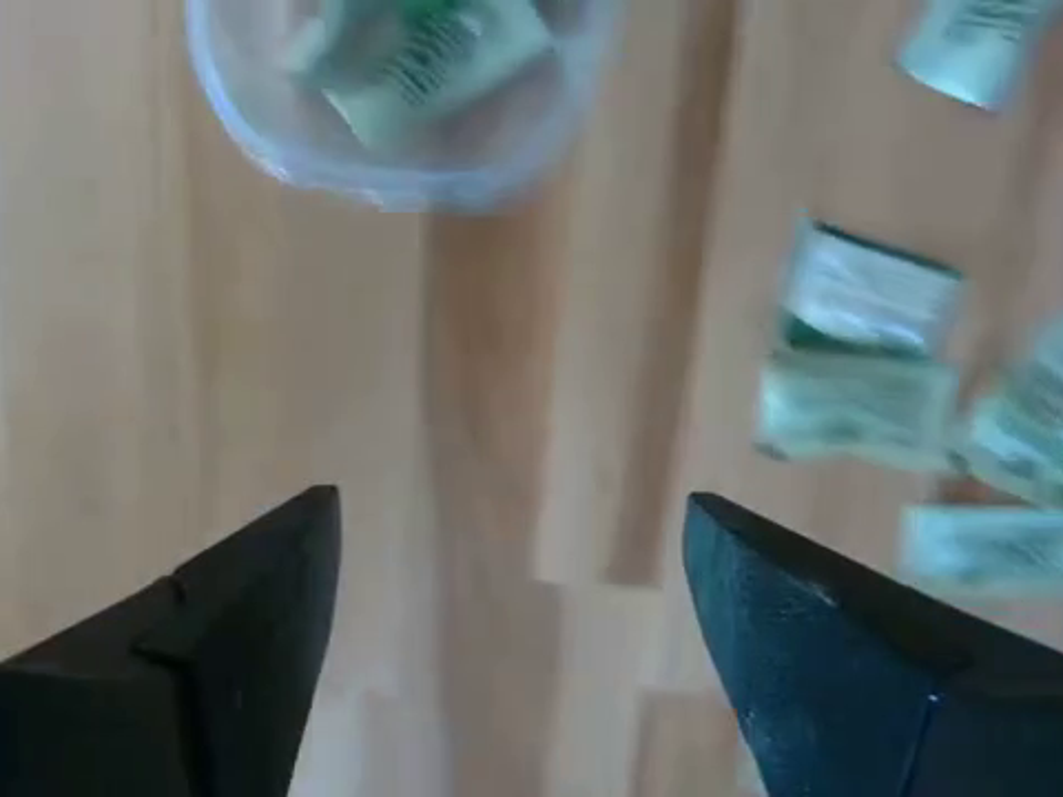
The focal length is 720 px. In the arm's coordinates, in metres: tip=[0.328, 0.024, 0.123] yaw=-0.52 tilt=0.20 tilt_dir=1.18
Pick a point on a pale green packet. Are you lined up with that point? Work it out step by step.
Pale green packet: at (982, 552)
Going straight down, the gripper lands at: (502, 405)
Gap right in the picture ≈ 0.165 m
Gap up in the picture ≈ -0.052 m
Picture right, in the arm's axes = (cos(yaw), sin(yaw)) = (cos(-0.52), sin(-0.52)) = (0.868, -0.497)
Picture up, in the arm's axes = (-sin(yaw), cos(yaw)) = (0.497, 0.868)
Move = gap right * picture right + gap up * picture up = 0.165 * (0.868, -0.497) + (-0.052) * (0.497, 0.868) = (0.117, -0.127) m
Target = tip + move = (0.328, 0.024) + (0.117, -0.127) = (0.445, -0.103) m
Length of the move = sqrt(0.117^2 + (-0.127)^2) = 0.173 m
Lined up (within 0.02 m)? 0.173 >= 0.02, so no
